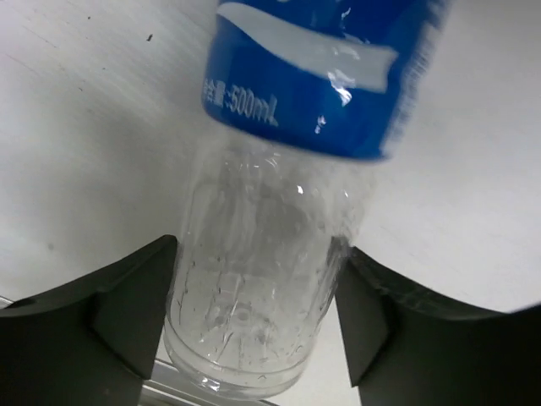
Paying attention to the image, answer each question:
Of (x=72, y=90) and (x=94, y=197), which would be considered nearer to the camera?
(x=72, y=90)

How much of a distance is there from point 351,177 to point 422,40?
6.5cm

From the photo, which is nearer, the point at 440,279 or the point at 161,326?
the point at 161,326

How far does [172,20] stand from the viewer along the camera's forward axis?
4.93 inches

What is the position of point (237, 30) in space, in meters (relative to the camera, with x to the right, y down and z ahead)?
(-0.010, -0.068, 0.126)

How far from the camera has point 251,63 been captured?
135 millimetres

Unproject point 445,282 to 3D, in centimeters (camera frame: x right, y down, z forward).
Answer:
(11.3, 4.7, 20.5)

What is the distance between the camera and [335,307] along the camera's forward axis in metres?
0.206

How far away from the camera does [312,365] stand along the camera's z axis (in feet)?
0.758

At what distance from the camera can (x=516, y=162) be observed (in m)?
0.169

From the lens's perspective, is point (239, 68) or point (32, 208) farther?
point (32, 208)

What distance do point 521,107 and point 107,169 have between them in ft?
0.641

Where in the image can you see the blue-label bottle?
(321, 77)

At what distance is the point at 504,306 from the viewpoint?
0.728 feet

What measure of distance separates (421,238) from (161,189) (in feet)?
0.470

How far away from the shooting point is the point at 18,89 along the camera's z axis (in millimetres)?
132

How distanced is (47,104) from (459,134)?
0.607ft

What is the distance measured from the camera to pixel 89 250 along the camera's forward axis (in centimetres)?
17.0
